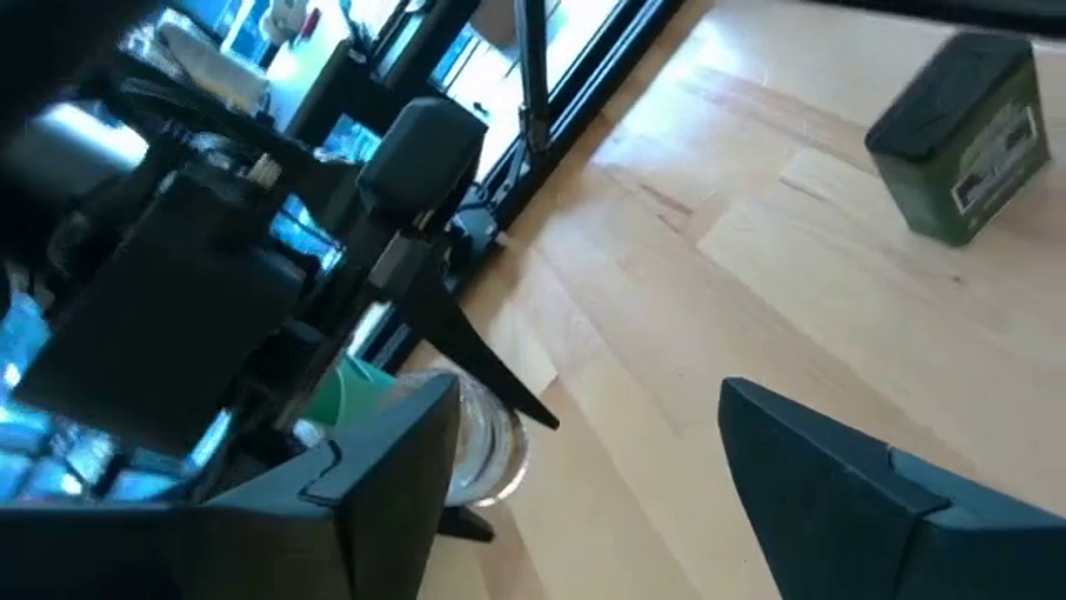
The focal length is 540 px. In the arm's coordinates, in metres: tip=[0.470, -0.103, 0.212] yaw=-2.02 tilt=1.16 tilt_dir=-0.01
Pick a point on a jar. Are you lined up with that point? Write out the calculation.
Jar: pixel (487, 440)
Going straight down, the gripper lands at: (900, 556)
Gap right in the image ≈ -0.058 m
Gap up in the image ≈ 0.014 m
Image right, in the arm's axes = (cos(yaw), sin(yaw)) = (cos(-2.02), sin(-2.02)) = (-0.434, -0.901)
Image up, in the arm's axes = (-sin(yaw), cos(yaw)) = (0.901, -0.434)
Move = gap right · image right + gap up · image up = -0.058 · (-0.434, -0.901) + 0.014 · (0.901, -0.434) = (0.038, 0.046) m
New position = tip + move = (0.470, -0.103) + (0.038, 0.046) = (0.508, -0.057) m
Length of the move = √(0.038² + 0.046²) = 0.060 m
Lined up (within 0.02 m)? 0.060 ≥ 0.02, so no
